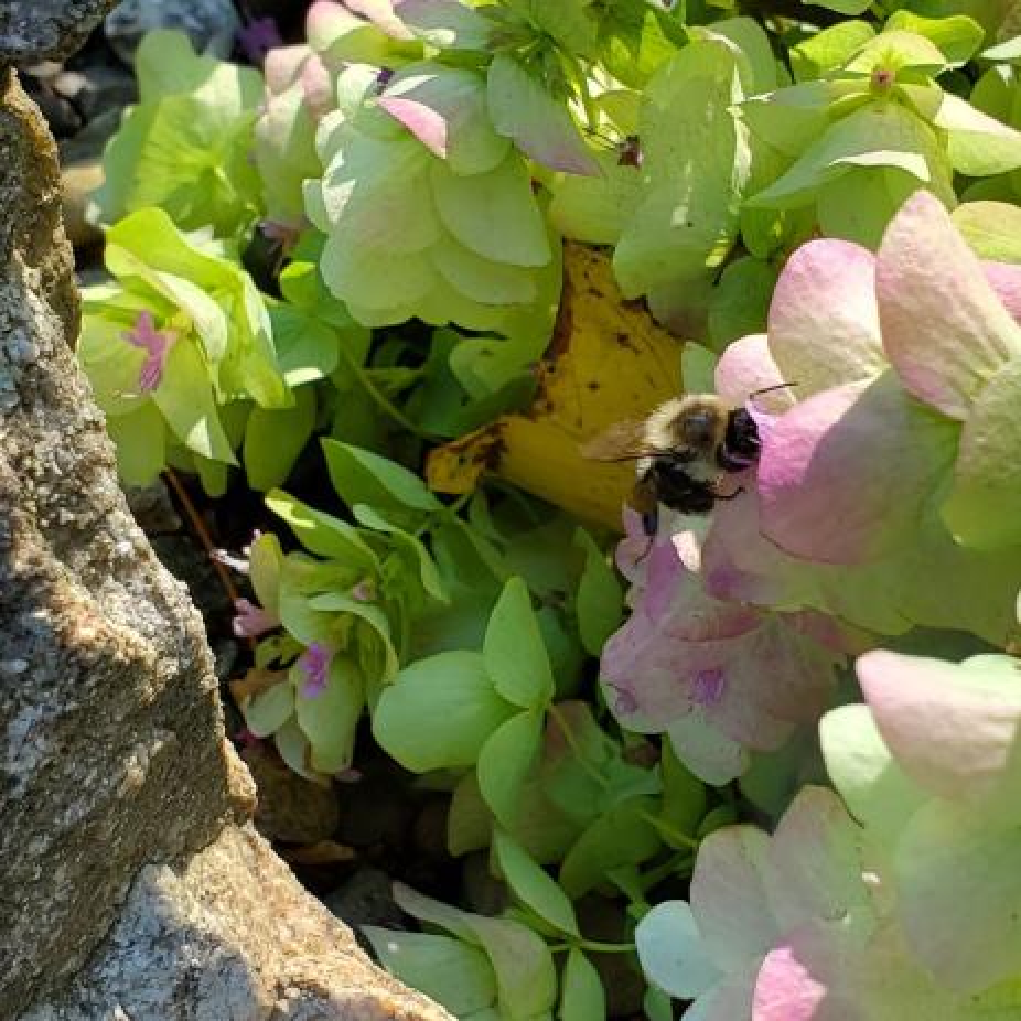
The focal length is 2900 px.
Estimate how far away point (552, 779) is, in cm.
29.1
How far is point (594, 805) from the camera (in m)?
0.290
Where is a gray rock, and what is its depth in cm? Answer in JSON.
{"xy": [289, 801], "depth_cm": 31.0}
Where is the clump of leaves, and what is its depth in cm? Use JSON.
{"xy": [177, 351], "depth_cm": 29.3}
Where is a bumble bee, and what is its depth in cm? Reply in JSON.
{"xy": [682, 453], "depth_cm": 24.9}
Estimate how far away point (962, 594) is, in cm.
22.4
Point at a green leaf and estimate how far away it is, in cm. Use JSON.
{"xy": [682, 181], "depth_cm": 26.6}
